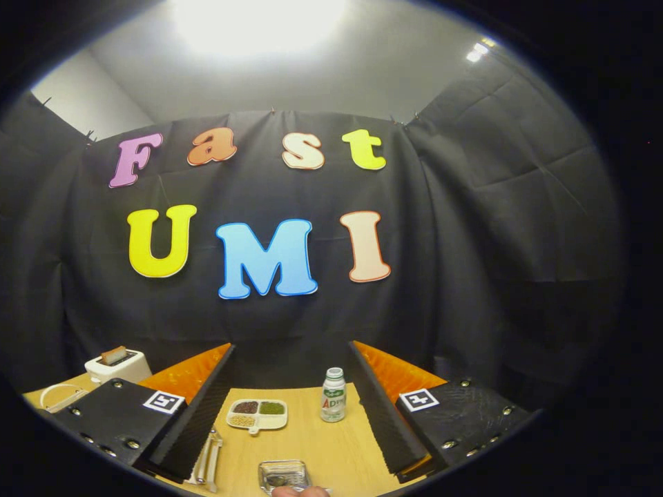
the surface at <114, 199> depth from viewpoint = 0.58 m.
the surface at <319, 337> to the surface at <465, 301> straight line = 0.56 m.
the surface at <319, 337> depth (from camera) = 0.74 m.
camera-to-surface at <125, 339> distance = 0.51 m.
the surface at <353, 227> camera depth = 0.83 m.
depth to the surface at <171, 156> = 0.69 m.
